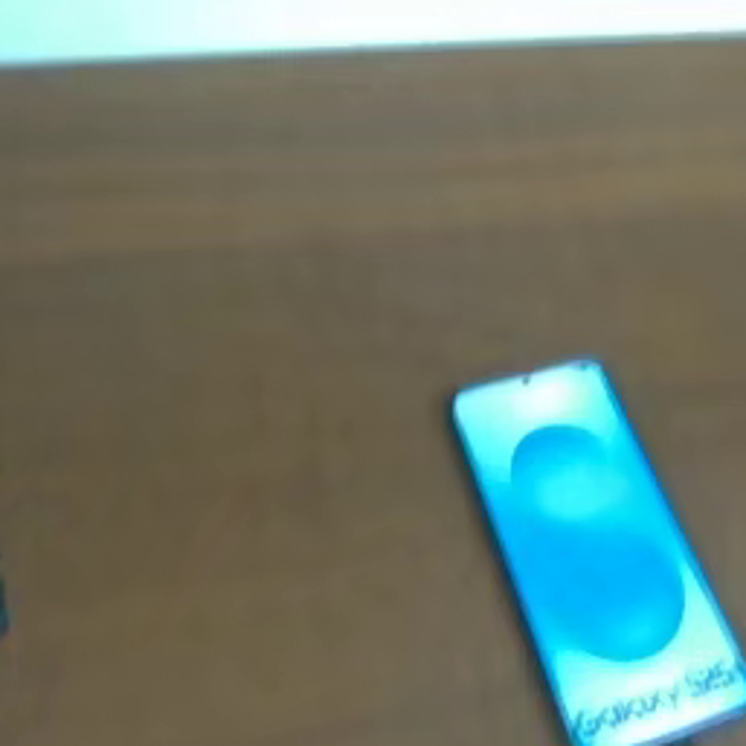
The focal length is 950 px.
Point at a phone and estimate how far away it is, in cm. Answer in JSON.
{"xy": [651, 677], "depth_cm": 35.4}
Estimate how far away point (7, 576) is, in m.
0.37
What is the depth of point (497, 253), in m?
0.49
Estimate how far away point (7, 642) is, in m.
0.35
